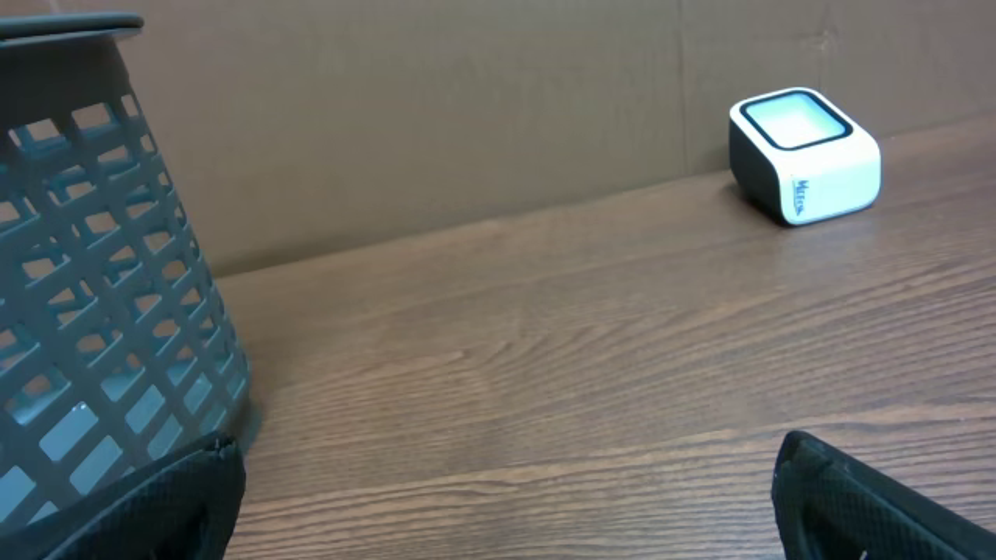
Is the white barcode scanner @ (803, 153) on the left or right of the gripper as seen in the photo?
right

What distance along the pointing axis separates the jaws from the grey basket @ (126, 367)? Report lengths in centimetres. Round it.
15 centimetres

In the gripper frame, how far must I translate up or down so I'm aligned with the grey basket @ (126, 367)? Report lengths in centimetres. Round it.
9 centimetres down

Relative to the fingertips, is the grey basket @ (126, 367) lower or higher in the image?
higher

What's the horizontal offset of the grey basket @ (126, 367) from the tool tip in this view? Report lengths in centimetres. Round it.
20 centimetres to the left

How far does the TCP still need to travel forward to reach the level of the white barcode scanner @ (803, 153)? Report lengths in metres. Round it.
0.36 metres

